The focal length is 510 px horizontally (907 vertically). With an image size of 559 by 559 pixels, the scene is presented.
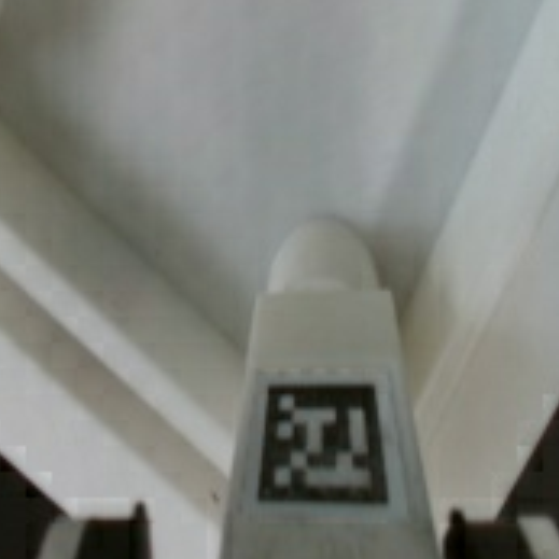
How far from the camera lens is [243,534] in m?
0.072

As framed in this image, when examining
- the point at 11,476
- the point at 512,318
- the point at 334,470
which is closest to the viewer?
the point at 334,470

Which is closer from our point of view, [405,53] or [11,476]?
[405,53]

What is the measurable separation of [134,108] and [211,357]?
0.042 m

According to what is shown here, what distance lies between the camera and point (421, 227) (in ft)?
0.437

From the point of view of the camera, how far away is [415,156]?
129 millimetres

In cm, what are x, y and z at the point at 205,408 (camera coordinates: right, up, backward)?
(-1.8, -1.8, -12.4)

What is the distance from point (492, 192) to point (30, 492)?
0.471ft

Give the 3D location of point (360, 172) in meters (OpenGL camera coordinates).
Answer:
(0.021, 0.015, -0.131)

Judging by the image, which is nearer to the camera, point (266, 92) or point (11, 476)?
point (266, 92)

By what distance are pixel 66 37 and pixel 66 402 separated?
0.052 m

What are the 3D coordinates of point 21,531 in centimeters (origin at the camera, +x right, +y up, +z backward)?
(-8.5, -4.6, -16.5)

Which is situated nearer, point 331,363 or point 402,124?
point 331,363

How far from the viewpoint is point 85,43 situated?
12.8 centimetres

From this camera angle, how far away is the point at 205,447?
123 mm

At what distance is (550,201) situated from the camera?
10.5 centimetres

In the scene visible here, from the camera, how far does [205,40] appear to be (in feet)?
0.413

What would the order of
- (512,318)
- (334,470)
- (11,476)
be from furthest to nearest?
(11,476), (512,318), (334,470)

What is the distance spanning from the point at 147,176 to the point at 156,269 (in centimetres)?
1.5

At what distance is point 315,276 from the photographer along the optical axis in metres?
0.119

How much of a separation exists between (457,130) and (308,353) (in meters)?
0.055

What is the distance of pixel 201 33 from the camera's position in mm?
125

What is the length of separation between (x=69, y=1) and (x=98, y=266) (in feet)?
0.123
